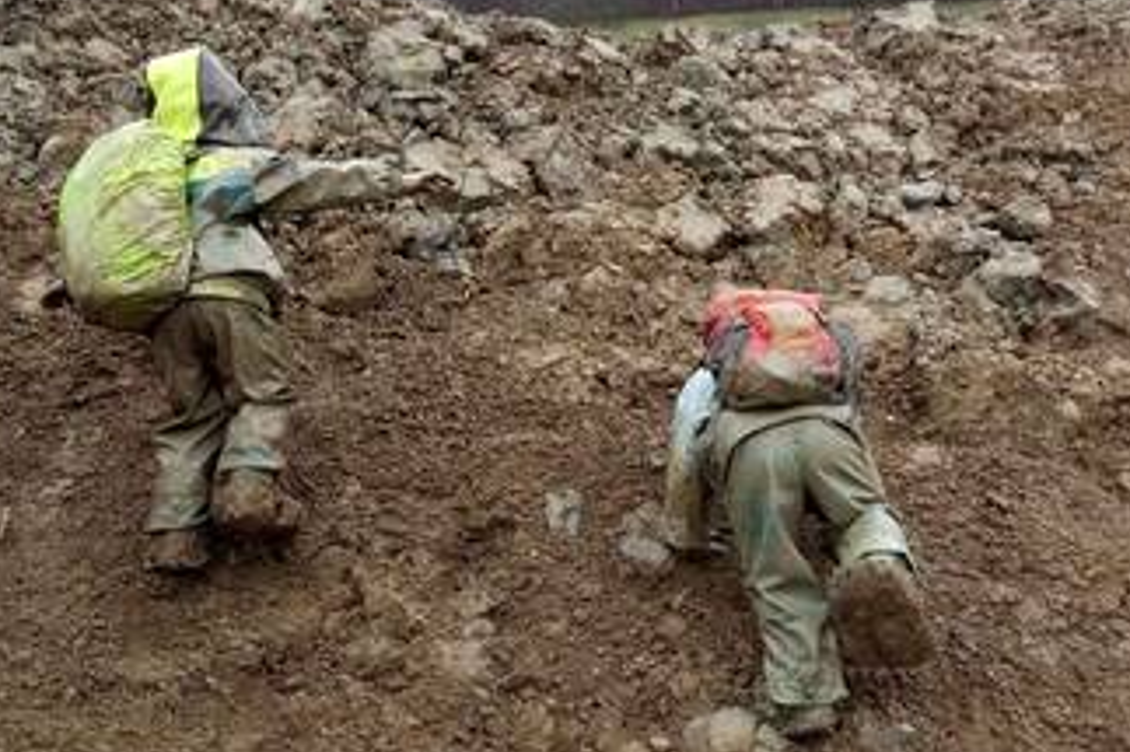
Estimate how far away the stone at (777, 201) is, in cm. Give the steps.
Edges: (743, 205), (822, 205)
Real span: about 35.6 cm
Span in the image = 822 - 743 = 79 px
Focal length: about 1780 px
Depth = focal length * real span / span in the image = 1780 * 35.6 / 79 = 802.1 cm
